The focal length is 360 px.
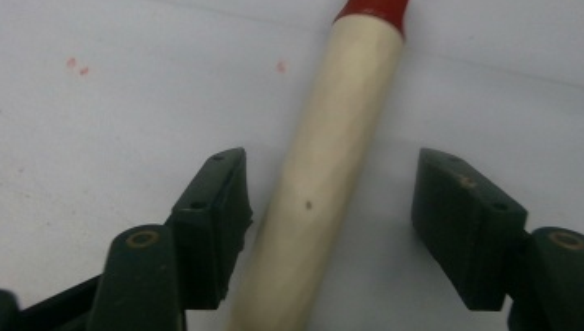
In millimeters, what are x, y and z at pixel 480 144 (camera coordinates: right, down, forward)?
(64, -7, 118)

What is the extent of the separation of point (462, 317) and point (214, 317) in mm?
75

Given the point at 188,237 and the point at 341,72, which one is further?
the point at 341,72

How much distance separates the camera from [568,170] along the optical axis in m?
0.114

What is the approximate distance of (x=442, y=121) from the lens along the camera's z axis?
120mm

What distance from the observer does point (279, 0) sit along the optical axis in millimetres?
134

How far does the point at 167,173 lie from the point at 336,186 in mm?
58

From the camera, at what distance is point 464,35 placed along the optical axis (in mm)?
127

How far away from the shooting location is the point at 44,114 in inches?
5.02

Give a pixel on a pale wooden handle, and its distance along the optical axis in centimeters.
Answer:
(325, 172), 10.2 centimeters

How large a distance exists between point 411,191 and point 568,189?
0.169ft

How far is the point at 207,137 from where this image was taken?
0.402 feet

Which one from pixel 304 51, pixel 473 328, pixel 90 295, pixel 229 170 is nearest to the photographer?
pixel 90 295

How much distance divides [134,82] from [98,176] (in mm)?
36

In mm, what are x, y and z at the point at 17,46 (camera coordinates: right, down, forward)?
(-103, -45, 135)

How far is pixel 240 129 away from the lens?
0.402ft

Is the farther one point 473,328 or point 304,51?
point 304,51

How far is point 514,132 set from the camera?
11.8cm
